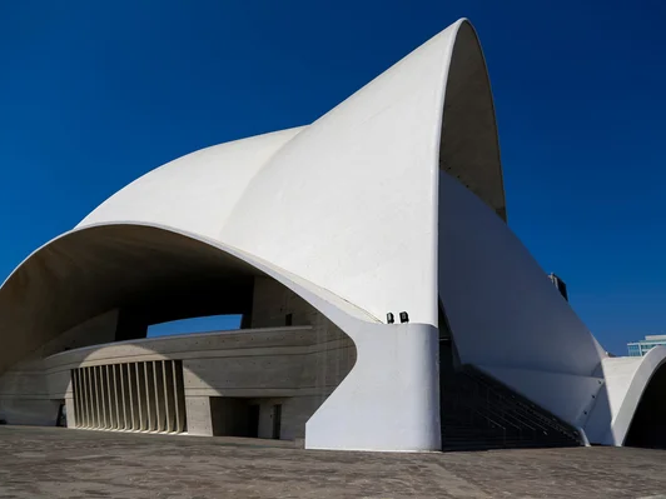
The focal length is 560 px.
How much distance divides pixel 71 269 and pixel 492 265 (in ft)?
55.8

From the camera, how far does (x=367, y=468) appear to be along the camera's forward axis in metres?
6.87

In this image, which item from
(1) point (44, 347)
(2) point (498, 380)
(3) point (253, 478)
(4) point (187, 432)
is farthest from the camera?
(1) point (44, 347)

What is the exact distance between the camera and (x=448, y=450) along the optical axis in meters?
10.3

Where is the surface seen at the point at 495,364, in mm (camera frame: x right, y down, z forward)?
(4797, 3410, 16765)

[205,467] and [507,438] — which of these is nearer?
[205,467]

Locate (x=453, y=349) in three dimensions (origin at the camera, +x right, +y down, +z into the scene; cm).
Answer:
(348, 289, 1631)

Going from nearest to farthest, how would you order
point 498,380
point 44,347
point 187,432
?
point 498,380 < point 187,432 < point 44,347

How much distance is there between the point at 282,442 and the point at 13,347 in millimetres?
20080

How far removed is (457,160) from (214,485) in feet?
73.2

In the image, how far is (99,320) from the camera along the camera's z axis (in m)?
29.4

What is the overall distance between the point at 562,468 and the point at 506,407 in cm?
719

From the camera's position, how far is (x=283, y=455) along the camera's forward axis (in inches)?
334

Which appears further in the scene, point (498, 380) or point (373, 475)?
point (498, 380)

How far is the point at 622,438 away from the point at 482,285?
6.42 metres

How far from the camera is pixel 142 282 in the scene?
25.5m

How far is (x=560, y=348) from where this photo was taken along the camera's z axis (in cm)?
2029

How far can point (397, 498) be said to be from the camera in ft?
15.6

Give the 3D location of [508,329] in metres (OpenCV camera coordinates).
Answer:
(5.59, 2.55, 18.01)

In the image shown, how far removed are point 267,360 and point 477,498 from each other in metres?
13.0

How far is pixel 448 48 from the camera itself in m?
16.5

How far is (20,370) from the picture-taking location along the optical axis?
94.2 ft
